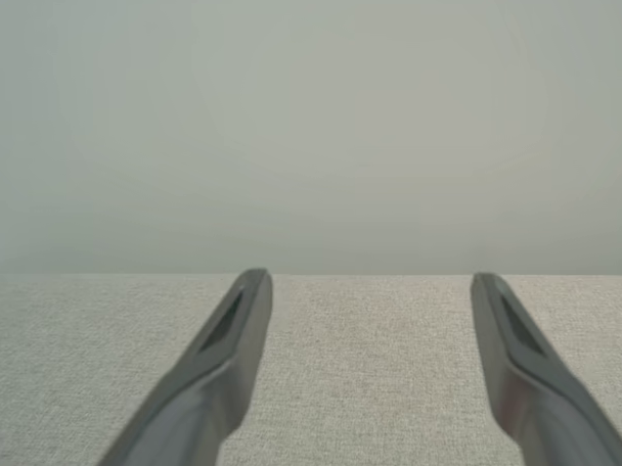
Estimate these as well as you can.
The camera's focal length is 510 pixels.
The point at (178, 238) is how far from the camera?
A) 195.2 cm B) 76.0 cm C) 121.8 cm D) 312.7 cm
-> B
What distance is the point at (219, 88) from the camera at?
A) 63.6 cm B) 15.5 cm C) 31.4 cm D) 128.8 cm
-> A
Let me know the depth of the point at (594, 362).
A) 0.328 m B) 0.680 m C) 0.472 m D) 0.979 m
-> A
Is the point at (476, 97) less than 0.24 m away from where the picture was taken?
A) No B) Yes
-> A
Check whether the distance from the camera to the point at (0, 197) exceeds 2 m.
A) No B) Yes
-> A
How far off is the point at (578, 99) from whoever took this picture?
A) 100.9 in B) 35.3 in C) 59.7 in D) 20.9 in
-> D
